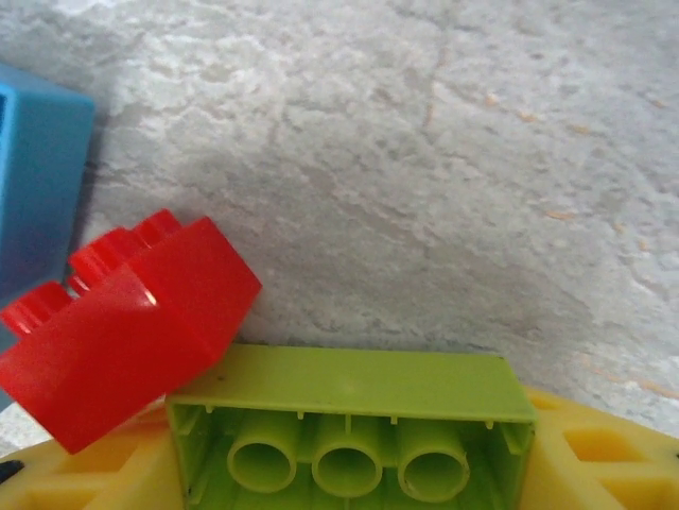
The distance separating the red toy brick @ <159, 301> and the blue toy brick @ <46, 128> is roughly three centimetres.
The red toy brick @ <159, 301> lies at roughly six centimetres from the camera.
